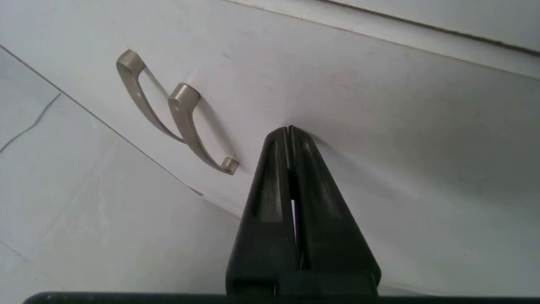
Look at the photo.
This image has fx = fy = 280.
### How much distance lies between the spot at pixel 35,234 and the spot at pixel 18,241, point to point?
1. 90 mm
2. 137 mm
3. 39 mm
4. 59 mm
4. 59 mm

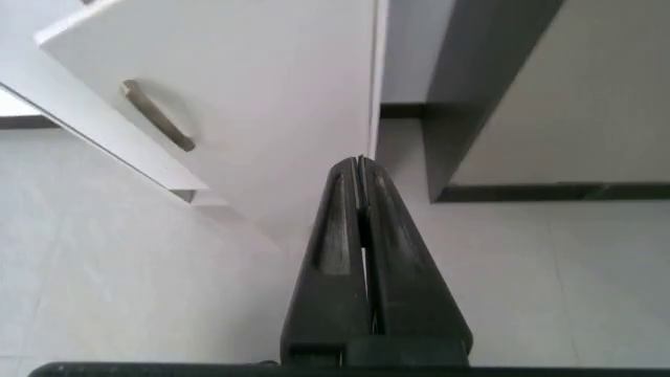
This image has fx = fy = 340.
### How much distance lies between the spot at pixel 239,224 and the spot at pixel 99,160, point to point?
1. 856 mm
2. 504 mm
2. 504 mm

